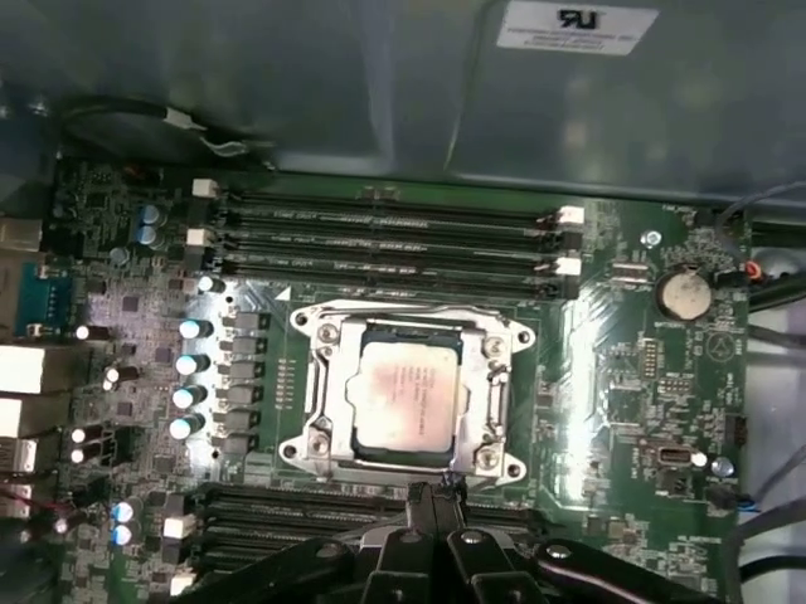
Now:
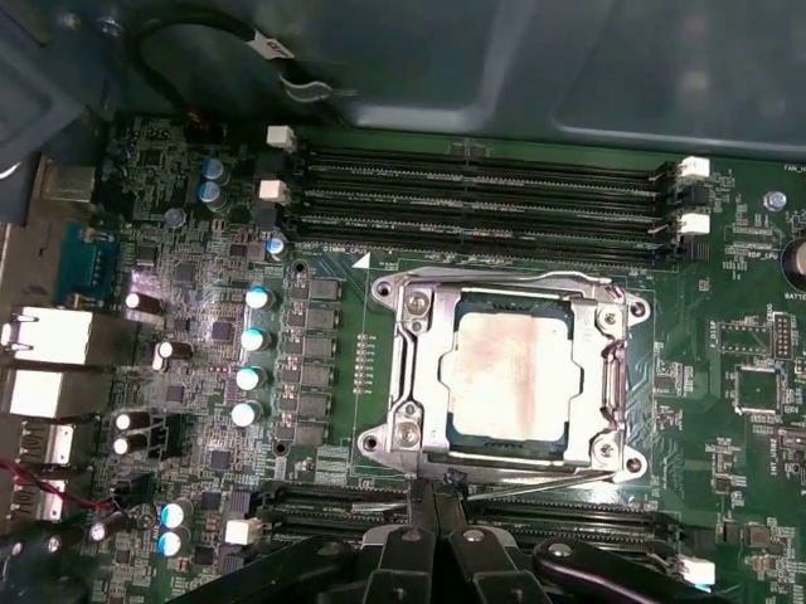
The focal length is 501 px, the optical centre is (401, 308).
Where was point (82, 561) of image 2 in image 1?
[52, 548]
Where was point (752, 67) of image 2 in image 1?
[599, 142]
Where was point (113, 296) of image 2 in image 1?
[68, 325]
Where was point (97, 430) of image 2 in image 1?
[59, 440]
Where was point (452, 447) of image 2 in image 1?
[357, 456]
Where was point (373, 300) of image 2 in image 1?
[292, 328]
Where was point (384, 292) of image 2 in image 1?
[302, 322]
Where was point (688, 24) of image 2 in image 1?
[529, 116]
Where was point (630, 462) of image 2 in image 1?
[511, 468]
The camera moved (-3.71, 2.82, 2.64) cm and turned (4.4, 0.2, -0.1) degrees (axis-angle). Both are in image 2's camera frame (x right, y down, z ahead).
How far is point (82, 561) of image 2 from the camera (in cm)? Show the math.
In image 1: (52, 548)
Lens distortion: small
Corrected for the turn = (52, 548) rotated by (-4.4, -0.2, 0.1) degrees = (34, 597)
Disparity in x = 34 - 82 = -48 px
Pixels from centre = 34 - 401 = -367 px
Depth = (focal length * move right - pixels from centre * move ahead) / disparity = (501 * (-3.71) - (-367) * 2.64) / (-48) = (-1858.71 - (-968.88)) / (-48) = -889.83 / (-48) = 18.5 cm
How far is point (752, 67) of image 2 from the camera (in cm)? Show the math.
In image 1: (599, 142)
Lens distortion: small
Corrected for the turn = (599, 142) rotated by (-4.4, -0.2, 0.1) degrees = (593, 184)
Disparity in x = 593 - 752 = -159 px
Pixels from centre = 593 - 401 = 192 px
Depth = (focal length * move right - pixels from centre * move ahead) / disparity = (501 * (-3.71) - 192 * 2.64) / (-159) = (-1858.71 - 506.88) / (-159) = -2365.59 / (-159) = 14.9 cm
